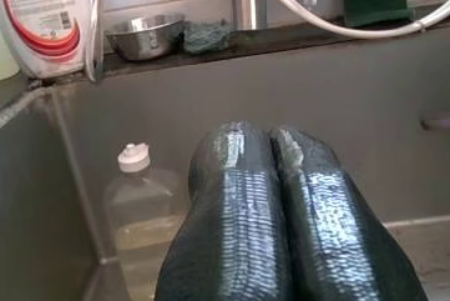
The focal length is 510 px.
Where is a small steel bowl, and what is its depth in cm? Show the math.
Position in the image: (147, 38)
Edges: (111, 45), (183, 30)
Apparent span = √((183 - 111)² + (45 - 30)²) = 74 px
True span ≈ 7.4 cm
Distance = focal length × true span / apparent span = 510 × 7.4 / 74 = 51.0 cm
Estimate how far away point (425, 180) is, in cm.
54.0
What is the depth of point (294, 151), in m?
0.083
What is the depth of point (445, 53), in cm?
48.8
